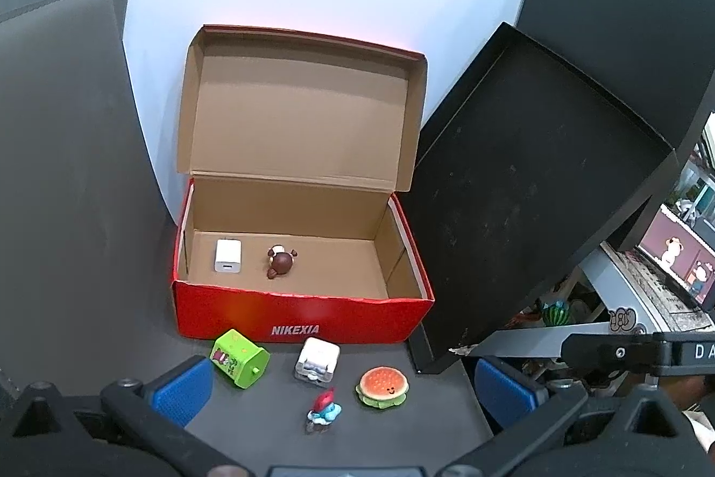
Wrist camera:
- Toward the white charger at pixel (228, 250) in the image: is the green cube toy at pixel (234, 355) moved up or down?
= up
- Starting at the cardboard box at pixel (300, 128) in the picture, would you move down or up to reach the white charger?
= down
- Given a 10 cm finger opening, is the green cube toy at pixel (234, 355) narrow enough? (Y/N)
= Y.
